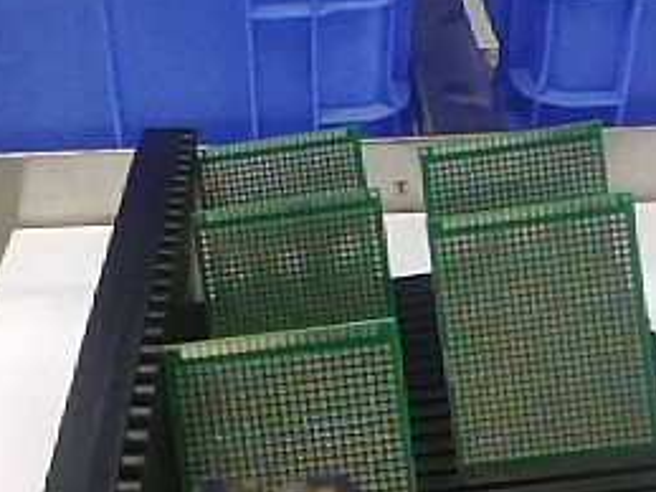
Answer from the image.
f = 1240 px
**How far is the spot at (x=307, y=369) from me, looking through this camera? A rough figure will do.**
31 centimetres

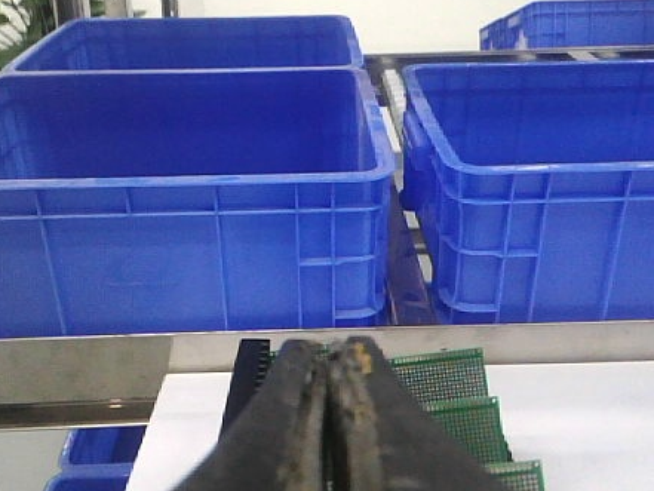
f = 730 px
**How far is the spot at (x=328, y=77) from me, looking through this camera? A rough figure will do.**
84 centimetres

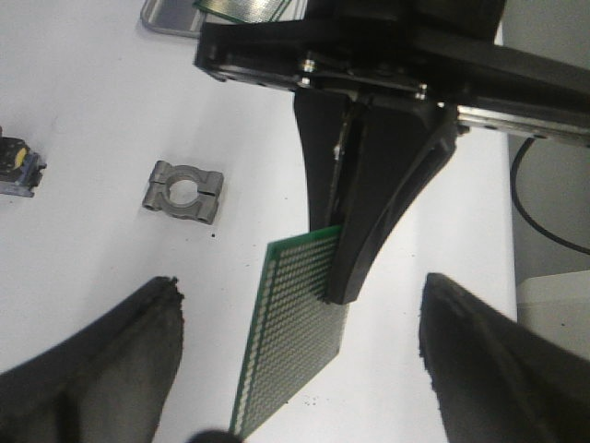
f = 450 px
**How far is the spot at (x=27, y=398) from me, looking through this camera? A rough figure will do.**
7 centimetres

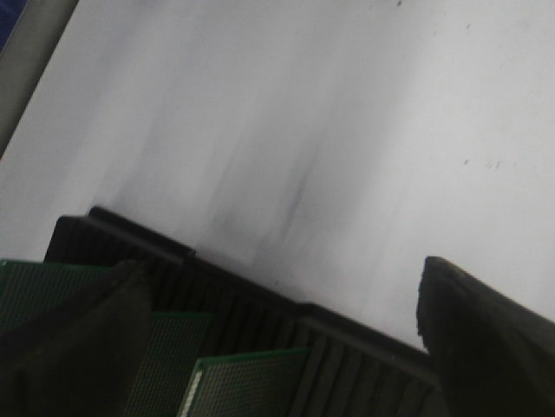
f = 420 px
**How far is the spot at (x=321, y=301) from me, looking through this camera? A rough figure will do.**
26 centimetres

